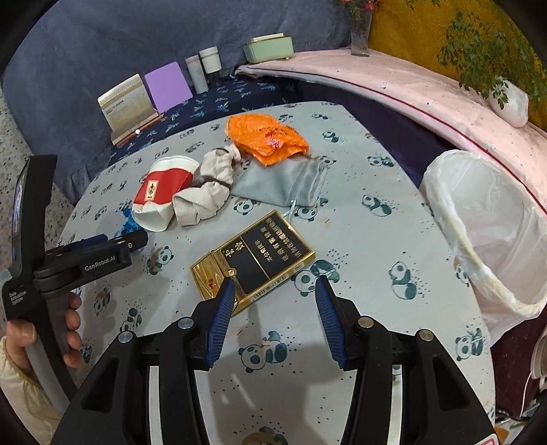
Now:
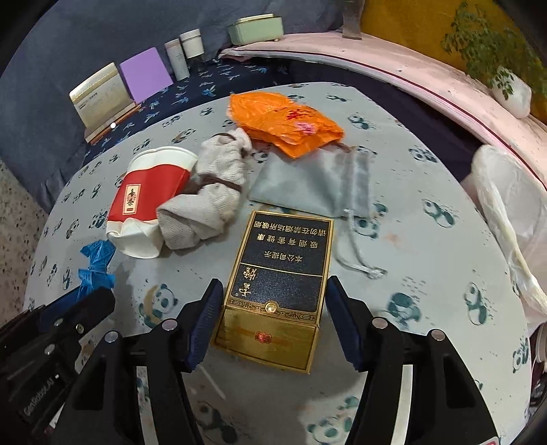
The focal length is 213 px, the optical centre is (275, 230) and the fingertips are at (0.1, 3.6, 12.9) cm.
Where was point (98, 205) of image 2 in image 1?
[124, 196]
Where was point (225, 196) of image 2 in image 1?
[218, 190]
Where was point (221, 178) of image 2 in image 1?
[216, 178]
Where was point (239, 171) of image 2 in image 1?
[229, 174]
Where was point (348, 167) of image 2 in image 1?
[302, 171]
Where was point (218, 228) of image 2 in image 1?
[213, 211]
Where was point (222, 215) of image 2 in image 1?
[216, 203]
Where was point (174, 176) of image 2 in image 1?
[181, 176]
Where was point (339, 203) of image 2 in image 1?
[288, 196]
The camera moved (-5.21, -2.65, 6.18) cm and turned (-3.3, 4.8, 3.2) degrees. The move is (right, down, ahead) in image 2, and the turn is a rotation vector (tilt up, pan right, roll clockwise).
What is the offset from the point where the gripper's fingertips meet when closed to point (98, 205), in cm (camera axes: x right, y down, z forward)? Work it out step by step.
Match in image 1: (124, 196)
Lens distortion: large, but it mostly cancels out here
Corrected for the turn = (124, 196) rotated by (3.3, -4.8, -3.2) degrees = (91, 190)
Parallax in y = 190 - 205 = -15 px
Pixels from centre = 190 - 230 = -40 px
Depth = (focal length · move down - pixels from centre · move ahead) / parallax = (213 · (-2.65) - (-40) · 6.18) / (-15) = (-564.45 - (-247.2)) / (-15) = -317.25 / (-15) = 21.1 cm
Right of the camera ≈ -23.9 cm
Down from the camera ≈ -3.4 cm
From the fingertips = (right, down, depth) - fingertips = (-23.9, -3.4, 21.1) - (0.1, 3.6, 12.9) = (-24.0, -7.0, 8.2) cm
Would closing now pinch that exact spot? no
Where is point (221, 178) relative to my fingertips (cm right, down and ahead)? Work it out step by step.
Match in image 1: (216, 178)
Lens distortion: too large to triangulate
Estimated depth ≈ 14.6 cm
Right of the camera ≈ -3.8 cm
Down from the camera ≈ -3.7 cm
From the fingertips = (right, down, depth) - fingertips = (-3.8, -3.7, 14.6) - (0.1, 3.6, 12.9) = (-3.9, -7.3, 1.7) cm
Would closing now pinch that exact spot? no
